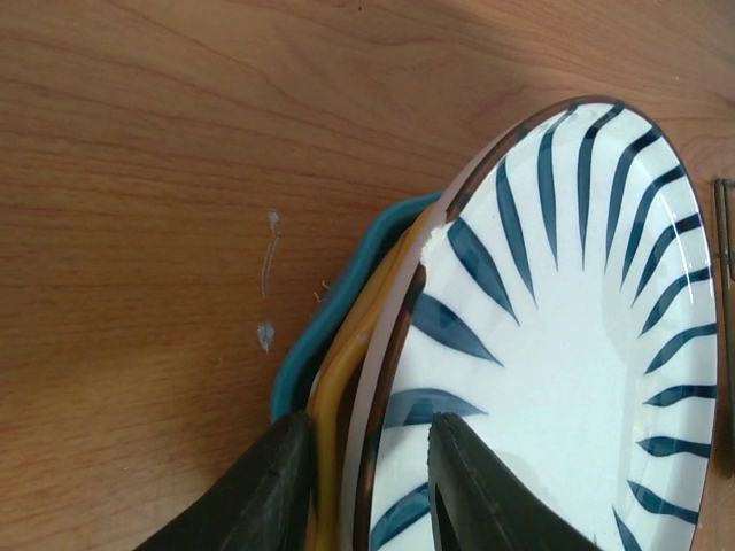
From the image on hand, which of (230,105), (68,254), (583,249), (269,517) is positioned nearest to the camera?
(269,517)

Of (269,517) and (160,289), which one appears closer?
(269,517)

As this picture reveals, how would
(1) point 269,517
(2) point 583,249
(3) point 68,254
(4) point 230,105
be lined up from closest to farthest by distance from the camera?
1. (1) point 269,517
2. (3) point 68,254
3. (4) point 230,105
4. (2) point 583,249

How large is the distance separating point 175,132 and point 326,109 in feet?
0.158

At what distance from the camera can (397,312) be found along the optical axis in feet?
0.280

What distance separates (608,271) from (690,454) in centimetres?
10.8

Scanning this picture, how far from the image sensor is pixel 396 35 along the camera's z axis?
0.158 meters

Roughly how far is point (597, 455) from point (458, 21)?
17.3 centimetres

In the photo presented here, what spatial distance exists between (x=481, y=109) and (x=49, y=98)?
14.9 centimetres

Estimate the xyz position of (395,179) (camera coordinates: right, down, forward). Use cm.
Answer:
(1.1, -3.4, 15.8)

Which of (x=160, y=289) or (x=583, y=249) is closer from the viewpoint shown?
(x=160, y=289)

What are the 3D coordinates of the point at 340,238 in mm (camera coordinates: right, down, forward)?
(-7, -12, 145)

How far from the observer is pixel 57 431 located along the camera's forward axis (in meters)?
0.102

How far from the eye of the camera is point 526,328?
0.129 m

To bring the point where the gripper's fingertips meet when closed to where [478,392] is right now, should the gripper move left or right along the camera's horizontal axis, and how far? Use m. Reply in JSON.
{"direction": "right", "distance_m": 0.028}

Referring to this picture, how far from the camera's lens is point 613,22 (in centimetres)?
24.7

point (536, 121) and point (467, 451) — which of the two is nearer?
point (467, 451)

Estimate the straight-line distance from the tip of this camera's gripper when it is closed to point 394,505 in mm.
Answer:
17

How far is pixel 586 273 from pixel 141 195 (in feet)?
0.445

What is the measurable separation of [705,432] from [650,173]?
0.124m

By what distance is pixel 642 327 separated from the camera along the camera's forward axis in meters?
0.179

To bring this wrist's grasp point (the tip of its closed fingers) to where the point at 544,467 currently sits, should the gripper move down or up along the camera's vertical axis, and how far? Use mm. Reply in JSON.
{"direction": "down", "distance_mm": 25}

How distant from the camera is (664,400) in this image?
0.633 ft

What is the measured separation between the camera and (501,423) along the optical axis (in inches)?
4.89

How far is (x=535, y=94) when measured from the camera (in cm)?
20.6

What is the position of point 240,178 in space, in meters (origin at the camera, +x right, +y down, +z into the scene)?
(-0.035, -0.028, 0.126)

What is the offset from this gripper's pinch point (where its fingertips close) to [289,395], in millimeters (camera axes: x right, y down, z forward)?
(-19, -7, 12)
